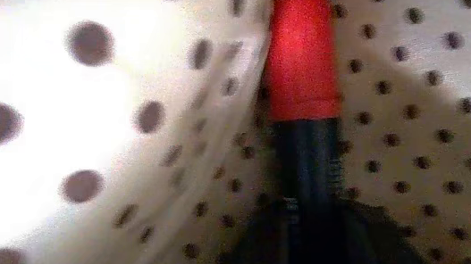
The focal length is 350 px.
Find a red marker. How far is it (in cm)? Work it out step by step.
Pixel: (300, 51)
Endpoints: (270, 95), (337, 89)
Size in the image = √((337 - 270)² + (95 - 89)²) = 67 px
Physical size ≈ 1.7 cm
Depth = focal length · physical size / size in the image = 350 · 1.7 / 67 = 8.9 cm
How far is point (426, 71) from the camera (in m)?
0.093
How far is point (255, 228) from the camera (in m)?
0.081
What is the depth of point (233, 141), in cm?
9.1
